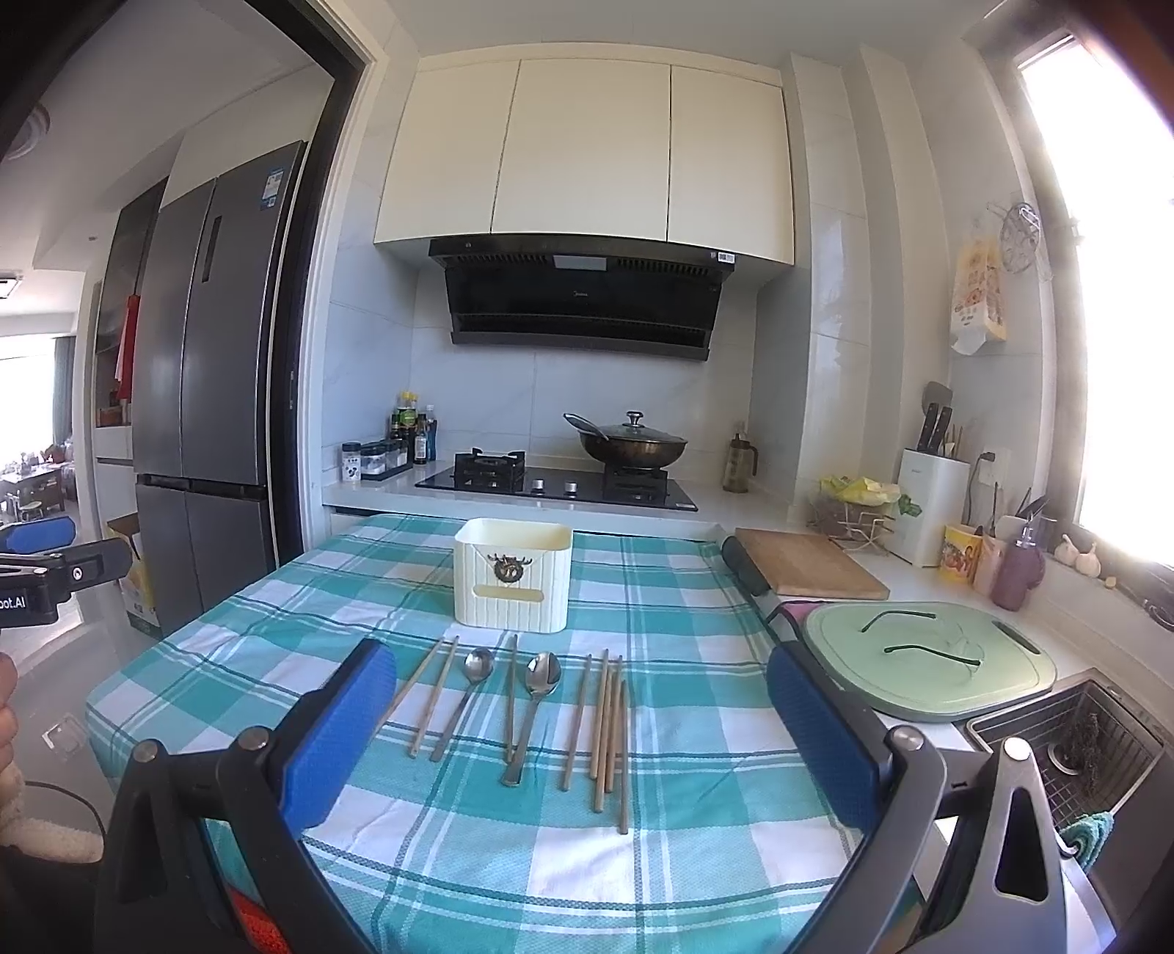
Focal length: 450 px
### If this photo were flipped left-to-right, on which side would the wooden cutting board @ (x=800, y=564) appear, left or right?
left

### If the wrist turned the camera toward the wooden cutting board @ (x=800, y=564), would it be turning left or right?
right

